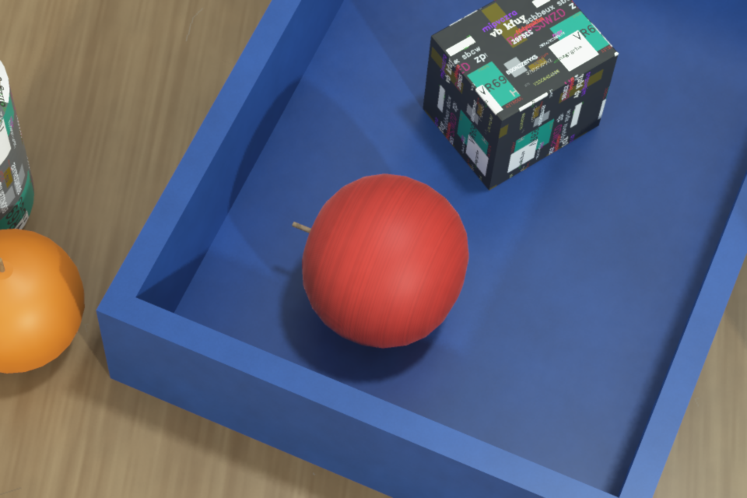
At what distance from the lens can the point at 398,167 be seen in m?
0.972

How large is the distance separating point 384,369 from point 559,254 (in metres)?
0.110

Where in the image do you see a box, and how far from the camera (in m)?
[517, 83], 0.916 m

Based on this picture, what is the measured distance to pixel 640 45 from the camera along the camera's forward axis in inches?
39.88

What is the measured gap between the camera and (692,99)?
998 mm

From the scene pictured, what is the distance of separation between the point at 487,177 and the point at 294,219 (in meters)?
0.101

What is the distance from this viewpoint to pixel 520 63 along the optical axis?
92.2cm

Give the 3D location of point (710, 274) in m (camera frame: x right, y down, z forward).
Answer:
(0.156, 0.012, 0.867)

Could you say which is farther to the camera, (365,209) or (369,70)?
(369,70)

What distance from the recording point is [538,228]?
0.958 metres

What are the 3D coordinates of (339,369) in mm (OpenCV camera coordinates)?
(-17, 59, 917)

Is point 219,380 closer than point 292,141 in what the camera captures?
Yes

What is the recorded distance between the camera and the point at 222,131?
0.894 meters

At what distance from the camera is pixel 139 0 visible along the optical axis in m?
1.018

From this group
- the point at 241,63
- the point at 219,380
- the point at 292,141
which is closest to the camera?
the point at 219,380

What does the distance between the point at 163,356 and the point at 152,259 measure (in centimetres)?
4.5

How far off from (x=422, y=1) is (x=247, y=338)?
222mm

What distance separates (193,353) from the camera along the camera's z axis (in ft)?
2.763
